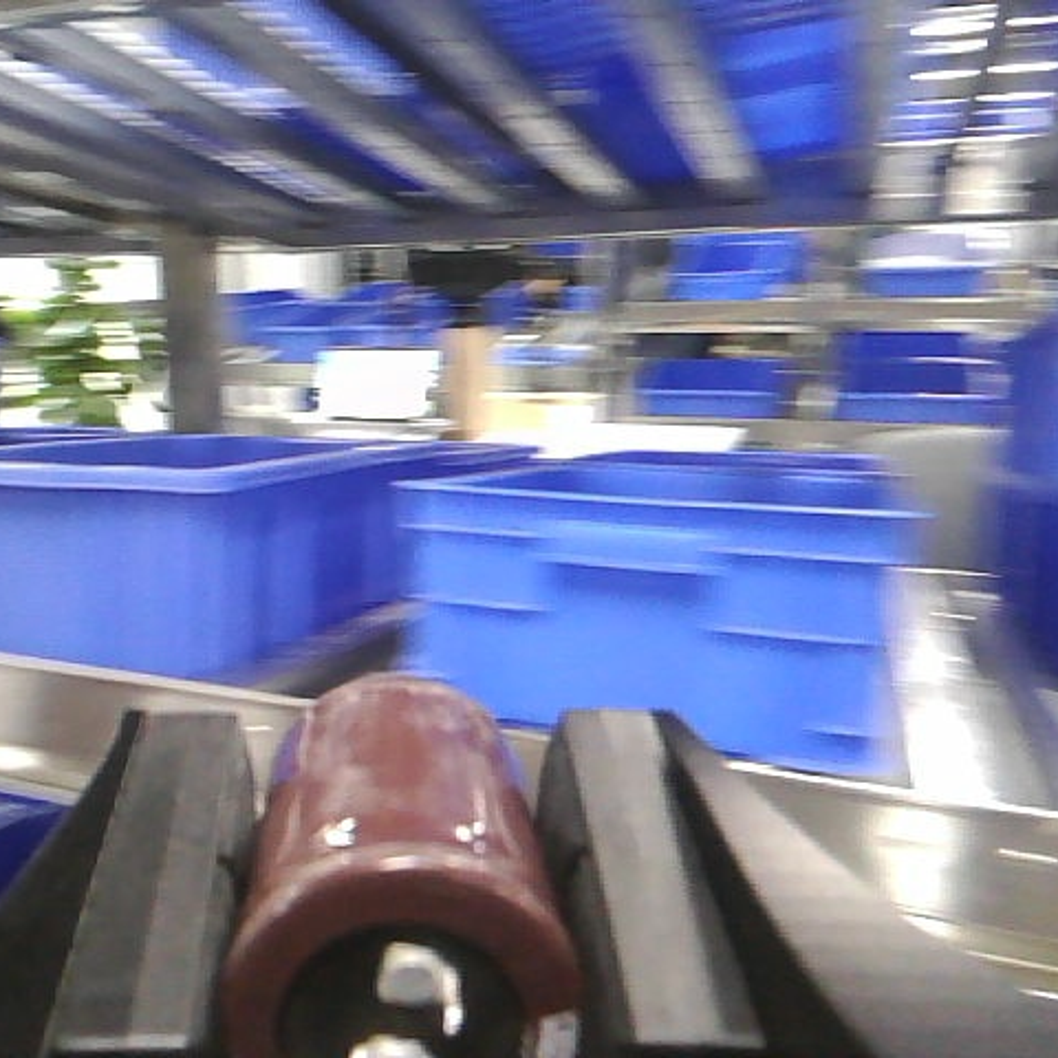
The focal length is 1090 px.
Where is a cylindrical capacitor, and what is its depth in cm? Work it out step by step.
Location: (404, 931)
Endpoints: (254, 867), (543, 867)
Apparent span = 543 − 254 = 289 px
True span ≈ 2.6 cm
Depth = focal length × true span / apparent span = 1090 × 2.6 / 289 = 9.8 cm
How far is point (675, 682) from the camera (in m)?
0.649
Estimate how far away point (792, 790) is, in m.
0.607
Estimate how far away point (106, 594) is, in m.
0.793
